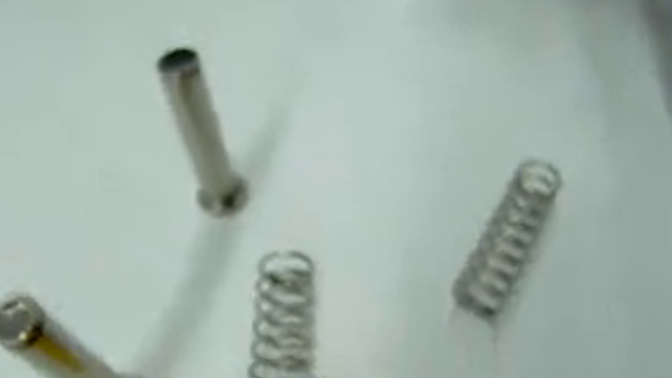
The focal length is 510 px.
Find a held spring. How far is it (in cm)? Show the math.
Location: (281, 312)
Edge pixels: (250, 343), (314, 349)
Size in the image = √((314 − 250)² + (349 − 343)²) = 64 px
True size ≈ 1.7 cm
Depth = focal length × true size / size in the image = 510 × 1.7 / 64 = 13.5 cm
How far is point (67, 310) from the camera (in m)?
0.15
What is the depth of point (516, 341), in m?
0.12
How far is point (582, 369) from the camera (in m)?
0.11
